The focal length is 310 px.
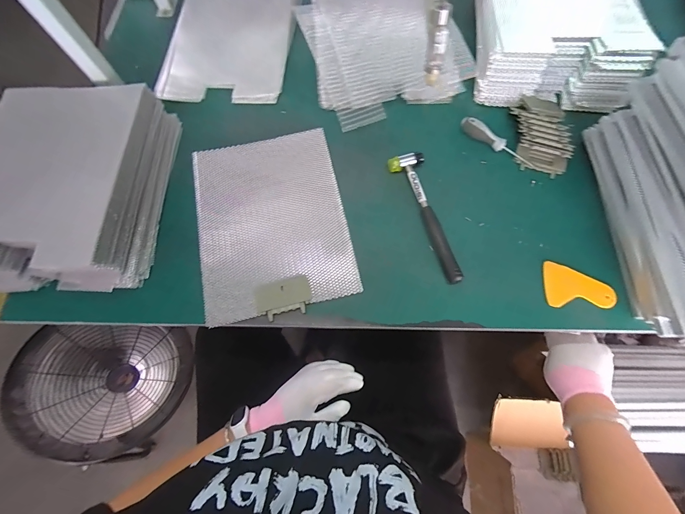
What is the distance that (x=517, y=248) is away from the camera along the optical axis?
1.651 ft

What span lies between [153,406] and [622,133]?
1.317m

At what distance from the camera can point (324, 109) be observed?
0.604 m

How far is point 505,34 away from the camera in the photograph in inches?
20.80

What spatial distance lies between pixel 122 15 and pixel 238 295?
71.7cm

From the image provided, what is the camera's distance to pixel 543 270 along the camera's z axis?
48.8 centimetres

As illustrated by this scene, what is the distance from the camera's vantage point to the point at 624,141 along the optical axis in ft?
1.521

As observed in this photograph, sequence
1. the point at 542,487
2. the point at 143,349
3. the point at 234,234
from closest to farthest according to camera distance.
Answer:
the point at 234,234
the point at 542,487
the point at 143,349

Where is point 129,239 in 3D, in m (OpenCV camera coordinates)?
(-0.338, -0.028, 0.490)

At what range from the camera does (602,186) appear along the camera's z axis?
504 mm

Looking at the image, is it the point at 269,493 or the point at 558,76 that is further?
the point at 558,76

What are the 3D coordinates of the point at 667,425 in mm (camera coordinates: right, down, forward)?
(563, 292, 534)

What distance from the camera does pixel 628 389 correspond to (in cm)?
56.5

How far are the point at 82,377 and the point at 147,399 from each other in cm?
19.7

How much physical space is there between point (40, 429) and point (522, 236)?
1.234 meters

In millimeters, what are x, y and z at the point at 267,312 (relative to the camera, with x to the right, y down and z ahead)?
(-117, 87, 481)

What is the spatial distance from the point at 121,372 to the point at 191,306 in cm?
35.7

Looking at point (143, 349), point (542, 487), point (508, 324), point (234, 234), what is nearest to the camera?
point (508, 324)

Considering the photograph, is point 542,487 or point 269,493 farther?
point 542,487

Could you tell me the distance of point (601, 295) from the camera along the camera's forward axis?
46.9 cm

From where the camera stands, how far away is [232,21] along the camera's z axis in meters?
0.712

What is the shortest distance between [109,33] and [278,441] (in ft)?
2.758

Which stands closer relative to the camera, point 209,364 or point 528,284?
point 528,284
